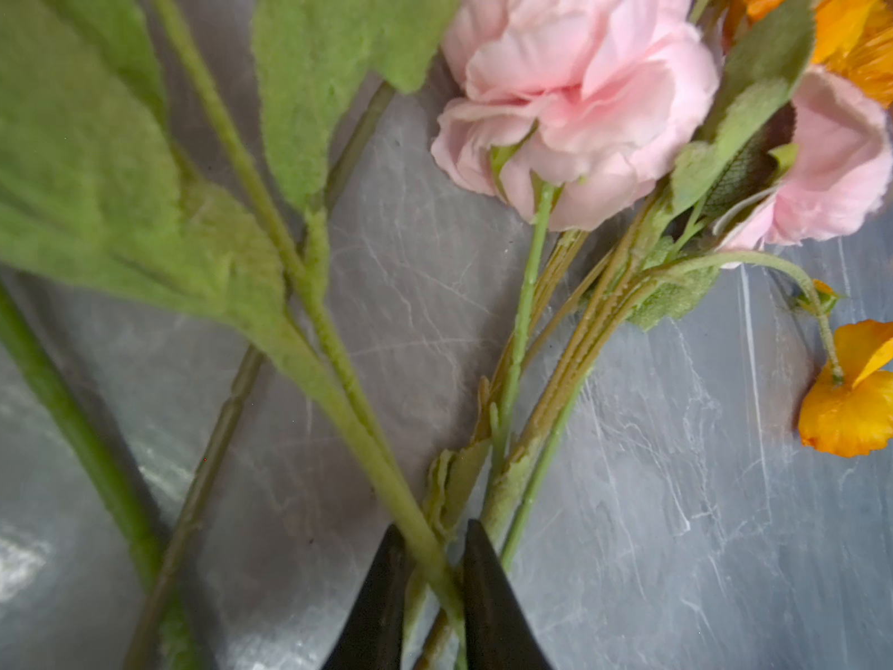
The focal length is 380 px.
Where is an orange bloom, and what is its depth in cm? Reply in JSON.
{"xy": [852, 415], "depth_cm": 19.5}
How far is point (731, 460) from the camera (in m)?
0.182
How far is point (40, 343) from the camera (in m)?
0.078
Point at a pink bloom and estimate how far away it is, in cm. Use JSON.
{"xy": [595, 73], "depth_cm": 8.7}
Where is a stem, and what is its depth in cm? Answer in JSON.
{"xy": [93, 450], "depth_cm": 7.9}
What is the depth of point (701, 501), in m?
0.171
